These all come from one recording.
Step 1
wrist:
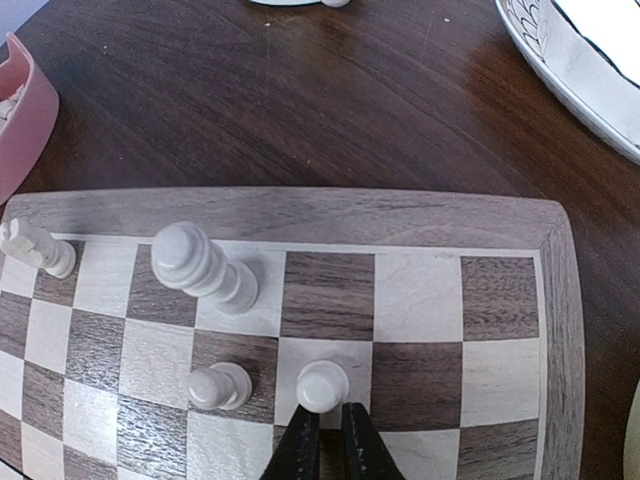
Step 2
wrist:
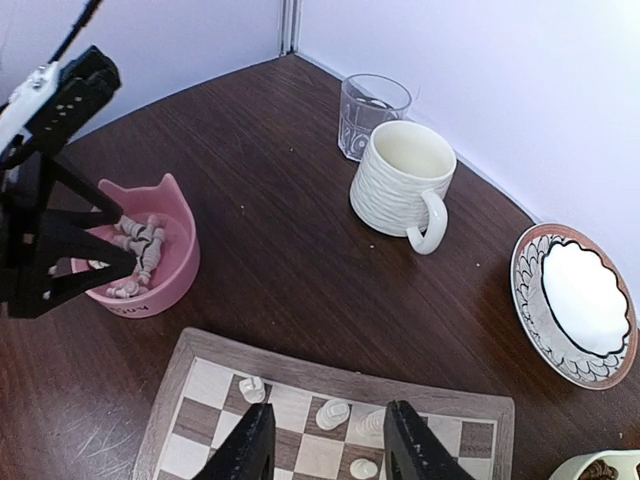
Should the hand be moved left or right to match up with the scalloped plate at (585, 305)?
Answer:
right
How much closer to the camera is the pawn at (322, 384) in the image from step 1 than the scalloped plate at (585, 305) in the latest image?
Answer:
23.2 cm
